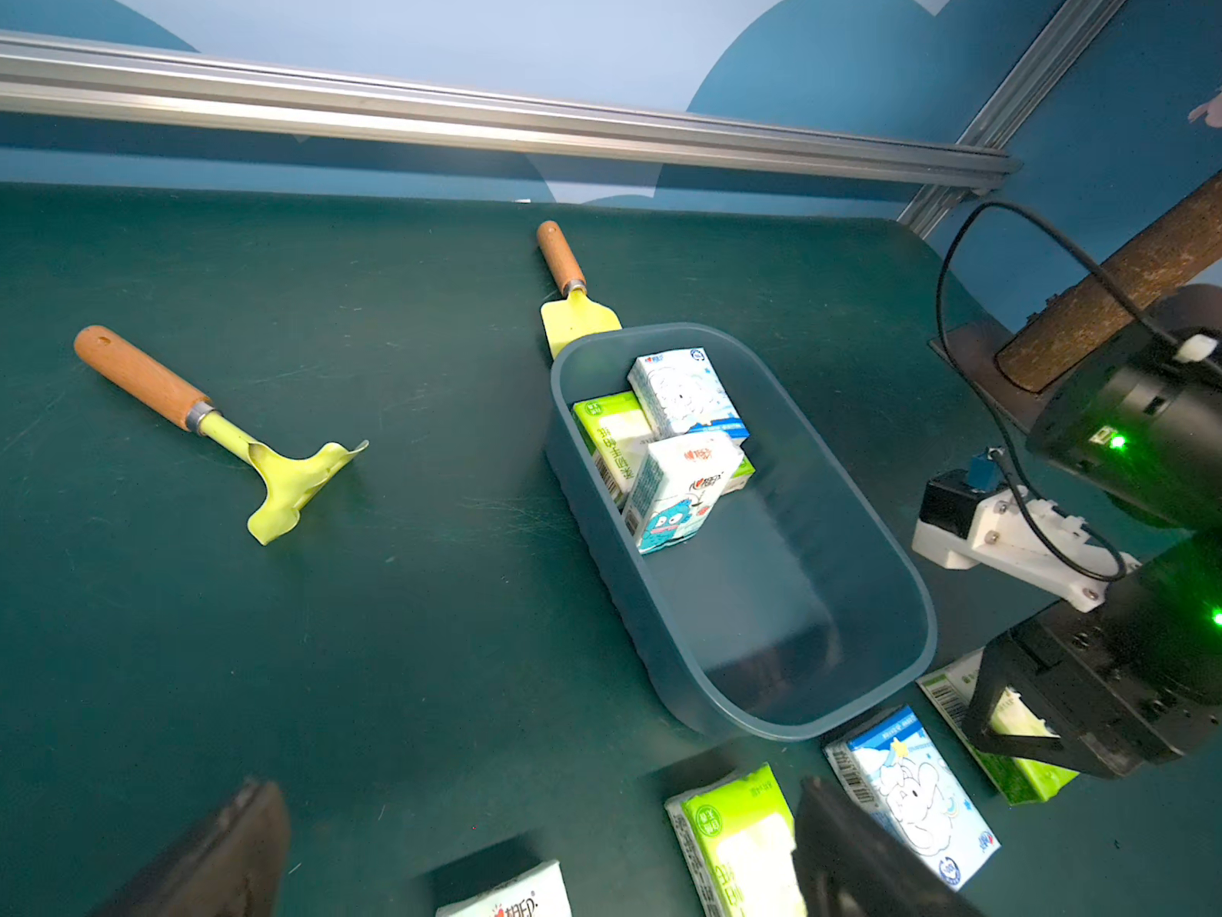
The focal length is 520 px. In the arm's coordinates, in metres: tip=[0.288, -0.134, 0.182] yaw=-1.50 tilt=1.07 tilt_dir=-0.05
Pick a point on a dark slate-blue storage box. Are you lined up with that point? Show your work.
Dark slate-blue storage box: at (809, 634)
Where the gripper would land if it went straight down: (458, 826)
Error right in the image ≈ 0.206 m
Error up in the image ≈ 0.095 m
Image right, in the arm's axes = (cos(yaw), sin(yaw)) = (cos(-1.50), sin(-1.50)) = (0.071, -0.997)
Image up, in the arm's axes = (-sin(yaw), cos(yaw)) = (0.997, 0.071)
Move = error right × image right + error up × image up = 0.206 × (0.071, -0.997) + 0.095 × (0.997, 0.071) = (0.109, -0.199) m
Goal = tip + move = (0.288, -0.134) + (0.109, -0.199) = (0.397, -0.333) m
Length of the move = √(0.109² + (-0.199)²) = 0.227 m
Lined up (within 0.02 m)? 0.227 ≥ 0.02, so no
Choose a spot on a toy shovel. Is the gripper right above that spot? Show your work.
Toy shovel: at (571, 307)
Where the gripper would land if it went straight down: (458, 826)
Error right in the image ≈ 0.057 m
Error up in the image ≈ 0.323 m
Image right, in the arm's axes = (cos(yaw), sin(yaw)) = (cos(-1.50), sin(-1.50)) = (0.071, -0.997)
Image up, in the arm's axes = (-sin(yaw), cos(yaw)) = (0.997, 0.071)
Move = error right × image right + error up × image up = 0.057 × (0.071, -0.997) + 0.323 × (0.997, 0.071) = (0.326, -0.034) m
Goal = tip + move = (0.288, -0.134) + (0.326, -0.034) = (0.614, -0.168) m
Length of the move = √(0.326² + (-0.034)²) = 0.328 m
Lined up (within 0.02 m)? 0.328 ≥ 0.02, so no
